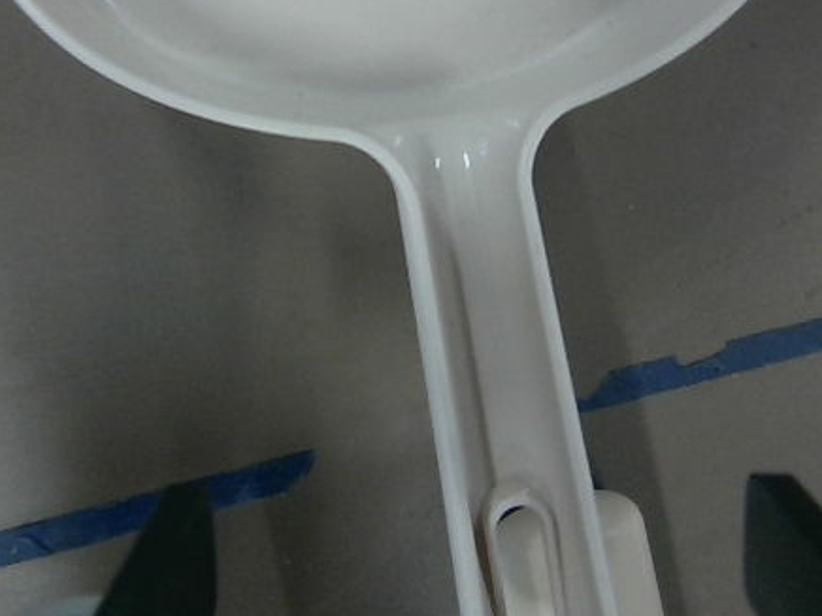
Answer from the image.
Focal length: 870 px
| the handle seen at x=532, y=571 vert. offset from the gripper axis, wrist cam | Down 2.1 centimeters |
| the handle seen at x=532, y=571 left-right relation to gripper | Right |
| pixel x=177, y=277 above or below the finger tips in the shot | Above |
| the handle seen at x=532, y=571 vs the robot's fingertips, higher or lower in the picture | Lower |
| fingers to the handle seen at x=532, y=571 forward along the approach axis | 1.4 centimeters |
